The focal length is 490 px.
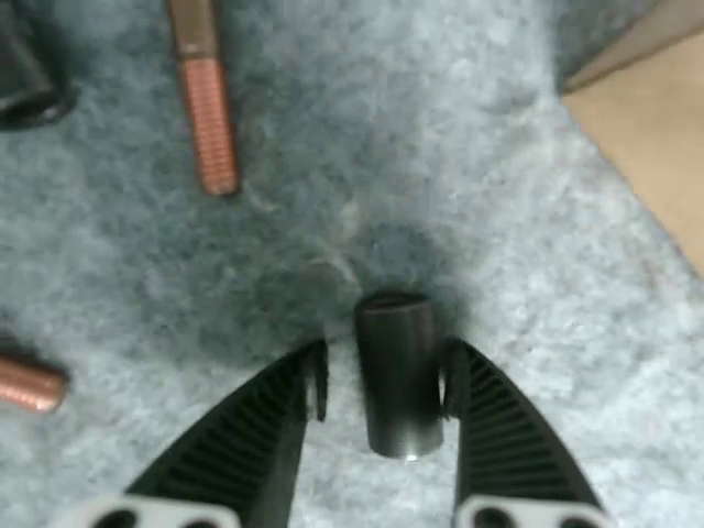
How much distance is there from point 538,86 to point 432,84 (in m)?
0.025

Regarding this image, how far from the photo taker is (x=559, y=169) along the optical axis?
0.383ft

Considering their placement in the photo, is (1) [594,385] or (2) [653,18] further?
(1) [594,385]

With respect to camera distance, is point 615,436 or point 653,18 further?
point 615,436

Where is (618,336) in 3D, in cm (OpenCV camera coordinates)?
(6.2, 1.8, 12.3)

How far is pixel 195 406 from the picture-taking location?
11.6 cm

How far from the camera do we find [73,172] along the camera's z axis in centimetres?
10.8

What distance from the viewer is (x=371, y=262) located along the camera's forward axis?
0.115 m

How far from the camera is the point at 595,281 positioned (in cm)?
12.0

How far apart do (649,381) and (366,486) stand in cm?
7.5

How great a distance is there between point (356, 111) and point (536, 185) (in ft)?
0.148

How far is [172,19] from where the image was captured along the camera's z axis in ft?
0.326

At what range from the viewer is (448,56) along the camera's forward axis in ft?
0.366

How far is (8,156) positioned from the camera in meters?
0.106

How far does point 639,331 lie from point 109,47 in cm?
13.8

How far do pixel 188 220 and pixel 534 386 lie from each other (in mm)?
91

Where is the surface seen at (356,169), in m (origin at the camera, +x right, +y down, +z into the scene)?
(-0.002, -0.022, 0.113)

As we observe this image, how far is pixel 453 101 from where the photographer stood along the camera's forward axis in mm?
113

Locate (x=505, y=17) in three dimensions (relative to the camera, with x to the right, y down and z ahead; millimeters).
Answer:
(31, -55, 112)

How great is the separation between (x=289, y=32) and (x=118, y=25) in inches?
1.42
